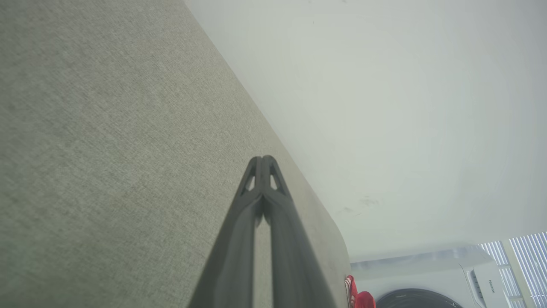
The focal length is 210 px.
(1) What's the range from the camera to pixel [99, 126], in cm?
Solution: 15.3
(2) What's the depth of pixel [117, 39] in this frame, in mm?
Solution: 194
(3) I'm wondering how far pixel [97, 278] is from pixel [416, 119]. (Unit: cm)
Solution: 77.3
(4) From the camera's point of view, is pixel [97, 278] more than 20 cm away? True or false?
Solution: False
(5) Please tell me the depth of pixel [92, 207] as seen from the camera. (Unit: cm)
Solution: 13.4
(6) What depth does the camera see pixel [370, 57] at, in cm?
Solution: 54.3
